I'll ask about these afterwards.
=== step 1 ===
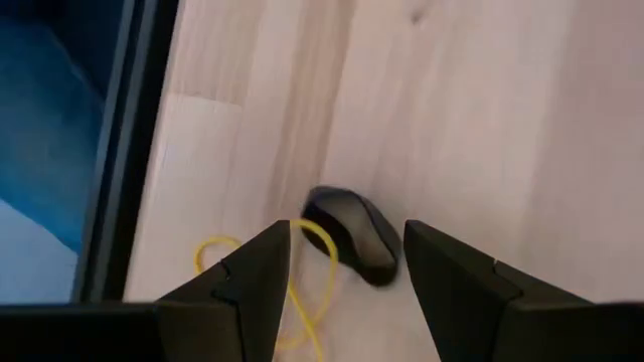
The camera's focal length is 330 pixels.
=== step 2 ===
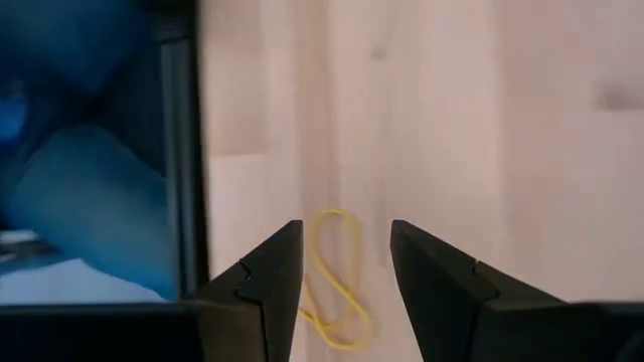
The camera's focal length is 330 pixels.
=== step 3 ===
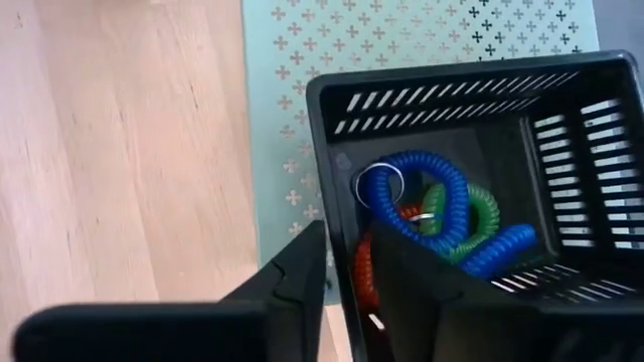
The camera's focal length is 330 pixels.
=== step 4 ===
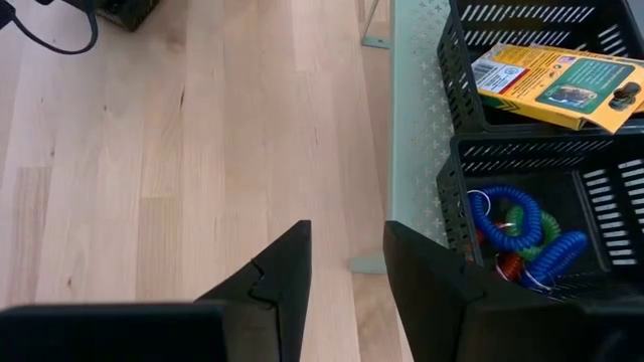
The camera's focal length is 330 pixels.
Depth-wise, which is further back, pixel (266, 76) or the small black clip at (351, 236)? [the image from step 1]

Pixel (266, 76)

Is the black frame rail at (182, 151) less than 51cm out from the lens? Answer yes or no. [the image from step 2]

Yes

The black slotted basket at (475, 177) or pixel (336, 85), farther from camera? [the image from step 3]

The black slotted basket at (475, 177)

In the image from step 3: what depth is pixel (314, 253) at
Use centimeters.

Around 7.8cm

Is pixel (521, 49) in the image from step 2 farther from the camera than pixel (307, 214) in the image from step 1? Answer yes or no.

Yes

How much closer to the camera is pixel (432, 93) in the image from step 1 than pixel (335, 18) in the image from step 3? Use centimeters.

2.8cm

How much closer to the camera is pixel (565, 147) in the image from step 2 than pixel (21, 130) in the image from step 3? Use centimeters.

10.4cm

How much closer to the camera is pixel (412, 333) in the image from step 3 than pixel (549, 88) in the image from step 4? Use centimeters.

15.8cm

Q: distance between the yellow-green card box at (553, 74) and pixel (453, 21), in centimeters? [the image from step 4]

Around 8.4cm

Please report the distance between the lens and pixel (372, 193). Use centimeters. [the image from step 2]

Around 19.8cm

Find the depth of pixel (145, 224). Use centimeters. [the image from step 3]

Around 28.7cm

